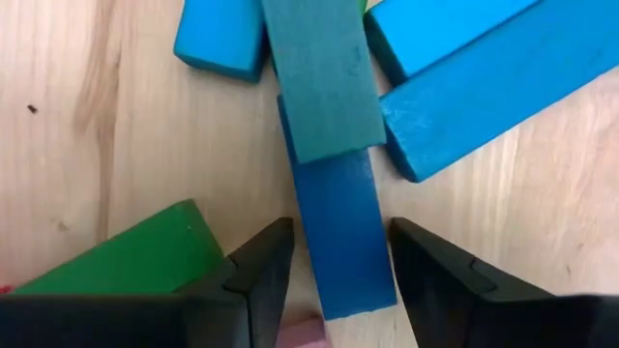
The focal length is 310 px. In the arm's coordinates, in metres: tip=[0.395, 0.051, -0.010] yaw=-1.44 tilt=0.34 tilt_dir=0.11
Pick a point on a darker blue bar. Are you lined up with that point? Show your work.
Darker blue bar: at (345, 232)
Spot straight below the gripper: (342, 228)
Error right in the image ≈ -0.001 m
Error up in the image ≈ 0.002 m
Image right, in the arm's axes = (cos(yaw), sin(yaw)) = (cos(-1.44), sin(-1.44)) = (0.130, -0.991)
Image up, in the arm's axes = (-sin(yaw), cos(yaw)) = (0.991, 0.130)
Move = error right · image right + error up · image up = -0.001 · (0.130, -0.991) + 0.002 · (0.991, 0.130) = (0.002, 0.001) m
Target = tip + move = (0.395, 0.051) + (0.002, 0.001) = (0.397, 0.052) m
Length of the move = √(0.002² + 0.001²) = 0.002 m
Lined up (within 0.02 m)? 0.002 < 0.02, so yes
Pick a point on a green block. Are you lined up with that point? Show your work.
Green block: at (135, 256)
Spot straight below the gripper: (342, 228)
Error right in the image ≈ -0.060 m
Error up in the image ≈ -0.004 m
Image right, in the arm's axes = (cos(yaw), sin(yaw)) = (cos(-1.44), sin(-1.44)) = (0.130, -0.991)
Image up, in the arm's axes = (-sin(yaw), cos(yaw)) = (0.991, 0.130)
Move = error right · image right + error up · image up = -0.060 · (0.130, -0.991) + (-0.004) · (0.991, 0.130) = (-0.012, 0.059) m
Target = tip + move = (0.395, 0.051) + (-0.012, 0.059) = (0.383, 0.110) m
Length of the move = √((-0.012)² + 0.059²) = 0.060 m
Lined up (within 0.02 m)? 0.060 ≥ 0.02, so no
